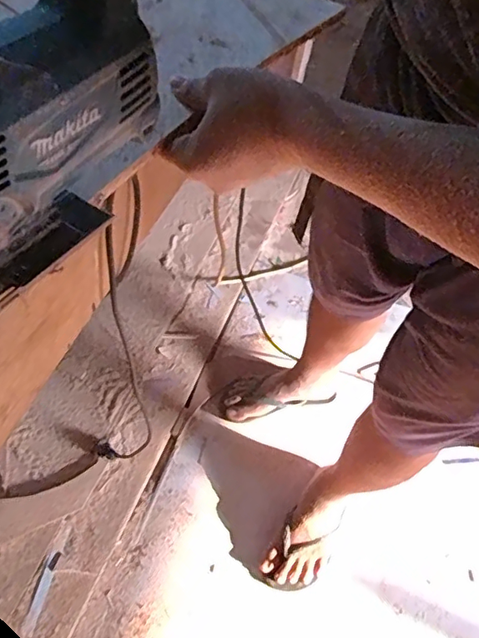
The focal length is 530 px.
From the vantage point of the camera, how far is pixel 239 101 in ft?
1.17

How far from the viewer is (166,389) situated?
1161 millimetres

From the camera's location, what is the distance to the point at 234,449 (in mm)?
1121

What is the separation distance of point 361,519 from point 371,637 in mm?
198

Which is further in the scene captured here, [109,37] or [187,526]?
[187,526]

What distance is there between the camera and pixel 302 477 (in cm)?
108.8

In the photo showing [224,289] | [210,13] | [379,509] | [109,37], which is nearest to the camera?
[109,37]

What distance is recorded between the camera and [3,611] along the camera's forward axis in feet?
2.81

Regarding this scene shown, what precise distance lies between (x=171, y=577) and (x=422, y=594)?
0.46m

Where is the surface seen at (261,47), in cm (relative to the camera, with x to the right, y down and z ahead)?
(2.0, -24.8, 48.2)

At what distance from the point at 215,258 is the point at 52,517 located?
2.391ft

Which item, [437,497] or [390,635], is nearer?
[390,635]

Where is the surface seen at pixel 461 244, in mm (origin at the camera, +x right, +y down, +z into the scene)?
(119, -40, 285)

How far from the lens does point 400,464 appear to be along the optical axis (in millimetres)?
787

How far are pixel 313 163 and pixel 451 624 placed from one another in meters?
0.96

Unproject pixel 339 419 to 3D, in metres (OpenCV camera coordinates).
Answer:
(0.218, 0.221, 1.168)

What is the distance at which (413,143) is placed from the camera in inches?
11.52

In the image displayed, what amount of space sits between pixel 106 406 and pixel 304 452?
426 millimetres

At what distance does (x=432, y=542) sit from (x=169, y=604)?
1.692ft

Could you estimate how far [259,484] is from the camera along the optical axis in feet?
3.53

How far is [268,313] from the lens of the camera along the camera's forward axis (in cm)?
135.3

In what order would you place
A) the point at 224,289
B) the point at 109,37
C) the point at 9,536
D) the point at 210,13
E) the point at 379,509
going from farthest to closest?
the point at 224,289 → the point at 379,509 → the point at 9,536 → the point at 210,13 → the point at 109,37

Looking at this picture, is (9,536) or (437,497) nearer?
(9,536)
